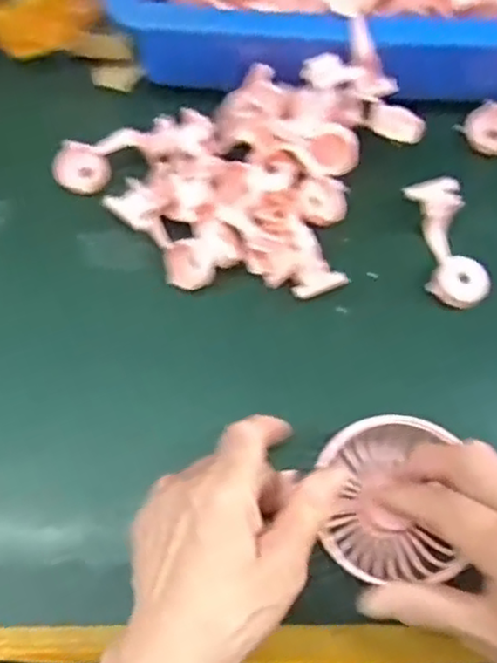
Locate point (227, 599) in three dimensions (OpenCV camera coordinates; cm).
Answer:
(-0.9, 11.6, 29.0)

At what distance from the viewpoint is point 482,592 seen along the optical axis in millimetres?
317

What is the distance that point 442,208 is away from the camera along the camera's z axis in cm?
43.2

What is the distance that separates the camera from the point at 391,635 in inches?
13.65

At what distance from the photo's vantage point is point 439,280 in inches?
16.66

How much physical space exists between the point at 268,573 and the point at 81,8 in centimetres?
35.7

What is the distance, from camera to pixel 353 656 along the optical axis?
0.349 m

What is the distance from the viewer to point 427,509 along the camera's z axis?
335 mm

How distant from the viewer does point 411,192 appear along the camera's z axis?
1.436 ft

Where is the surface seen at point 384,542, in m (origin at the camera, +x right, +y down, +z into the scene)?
(0.075, 0.117, 0.373)

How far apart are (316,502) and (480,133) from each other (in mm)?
276

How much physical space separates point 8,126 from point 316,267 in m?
0.264

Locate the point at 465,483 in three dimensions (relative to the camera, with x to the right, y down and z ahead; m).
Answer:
(0.104, 0.075, 0.333)

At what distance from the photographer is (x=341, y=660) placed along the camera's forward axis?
0.350 metres

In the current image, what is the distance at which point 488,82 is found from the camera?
49.0cm
